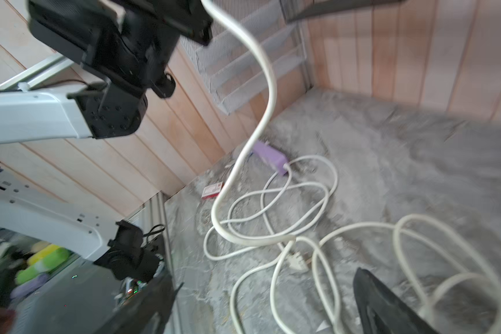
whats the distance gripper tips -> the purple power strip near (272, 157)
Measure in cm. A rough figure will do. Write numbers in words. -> forty-four centimetres
